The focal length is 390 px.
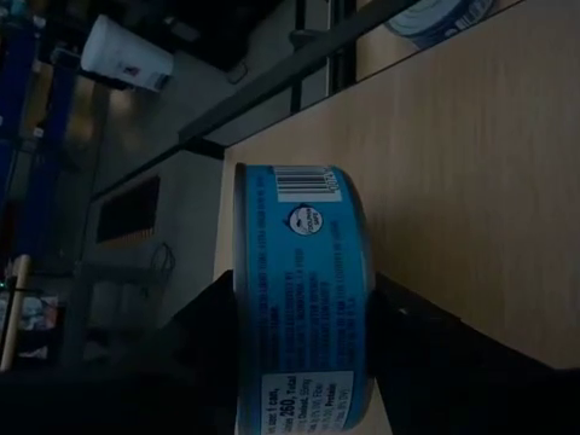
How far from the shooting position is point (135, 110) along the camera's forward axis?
3.18 metres

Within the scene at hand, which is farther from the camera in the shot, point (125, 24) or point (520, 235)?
point (125, 24)

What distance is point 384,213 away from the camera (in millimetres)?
156

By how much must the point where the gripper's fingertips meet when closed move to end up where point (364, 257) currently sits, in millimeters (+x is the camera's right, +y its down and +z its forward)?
(11, -10, -14)

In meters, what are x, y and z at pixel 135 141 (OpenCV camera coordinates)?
(-1.209, -0.593, 3.033)

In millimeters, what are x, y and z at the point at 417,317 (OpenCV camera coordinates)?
(25, 19, 77)

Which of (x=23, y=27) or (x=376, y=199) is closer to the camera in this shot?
(x=376, y=199)

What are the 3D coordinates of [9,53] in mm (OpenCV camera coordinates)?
(-2414, -1408, 3267)

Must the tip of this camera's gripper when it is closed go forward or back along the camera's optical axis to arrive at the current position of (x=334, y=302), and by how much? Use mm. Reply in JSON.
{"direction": "back", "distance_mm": 19}

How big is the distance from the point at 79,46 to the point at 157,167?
1.24m

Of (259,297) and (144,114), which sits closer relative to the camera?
(259,297)

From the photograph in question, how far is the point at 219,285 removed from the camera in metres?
0.09

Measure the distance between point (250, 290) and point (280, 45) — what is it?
187.8 cm

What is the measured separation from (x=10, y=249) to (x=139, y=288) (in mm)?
1687

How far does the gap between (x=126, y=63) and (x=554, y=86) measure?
302.4 centimetres

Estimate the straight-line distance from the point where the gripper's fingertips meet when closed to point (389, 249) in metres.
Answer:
0.05

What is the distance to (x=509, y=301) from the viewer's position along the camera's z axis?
118mm

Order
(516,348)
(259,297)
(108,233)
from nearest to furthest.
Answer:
(259,297) < (516,348) < (108,233)

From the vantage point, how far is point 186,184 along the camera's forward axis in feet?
7.03

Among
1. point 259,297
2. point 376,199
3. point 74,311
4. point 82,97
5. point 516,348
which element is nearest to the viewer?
point 259,297

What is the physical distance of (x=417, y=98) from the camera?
0.15 metres

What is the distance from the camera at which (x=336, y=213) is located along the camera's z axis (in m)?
0.10

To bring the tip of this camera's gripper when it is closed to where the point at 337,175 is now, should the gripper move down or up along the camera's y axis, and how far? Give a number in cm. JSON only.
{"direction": "up", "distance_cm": 3.2}

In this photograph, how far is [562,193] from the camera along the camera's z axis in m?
0.11

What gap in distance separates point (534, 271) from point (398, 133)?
7.1cm

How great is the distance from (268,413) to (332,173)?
0.210 feet

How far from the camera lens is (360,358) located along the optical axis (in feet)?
0.30
